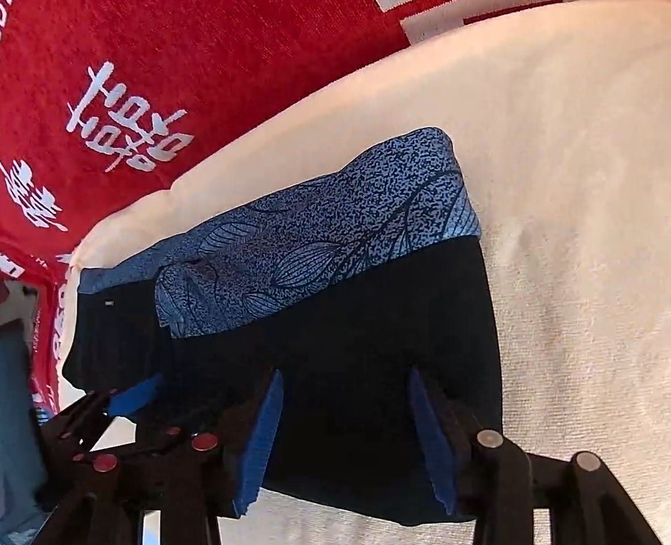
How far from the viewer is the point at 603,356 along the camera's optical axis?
0.362 feet

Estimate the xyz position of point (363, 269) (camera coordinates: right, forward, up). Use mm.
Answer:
(13, 163, 1)

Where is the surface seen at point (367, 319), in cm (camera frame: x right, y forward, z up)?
(1.4, 15.5, -2.1)

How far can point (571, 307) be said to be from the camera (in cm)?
12.4

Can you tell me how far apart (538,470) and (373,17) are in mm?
243

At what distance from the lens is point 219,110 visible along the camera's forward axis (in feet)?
0.88

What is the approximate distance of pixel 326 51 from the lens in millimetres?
210

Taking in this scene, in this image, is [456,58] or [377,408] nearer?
[377,408]

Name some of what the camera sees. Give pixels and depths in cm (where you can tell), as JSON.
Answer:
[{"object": "printed blanket", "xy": [156, 16], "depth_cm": 17.0}, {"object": "cream towel", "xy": [606, 240], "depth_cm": 11.9}, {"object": "folded pants", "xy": [308, 330]}]

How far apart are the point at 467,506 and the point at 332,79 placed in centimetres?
26.8

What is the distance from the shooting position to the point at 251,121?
0.28 metres

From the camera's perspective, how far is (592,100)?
13.0 centimetres

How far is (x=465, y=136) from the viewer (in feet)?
0.57

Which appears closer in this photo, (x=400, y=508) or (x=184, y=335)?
(x=400, y=508)

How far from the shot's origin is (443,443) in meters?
0.08

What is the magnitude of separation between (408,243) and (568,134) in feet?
0.34

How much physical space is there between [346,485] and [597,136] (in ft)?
0.68

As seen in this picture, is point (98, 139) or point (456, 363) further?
point (98, 139)
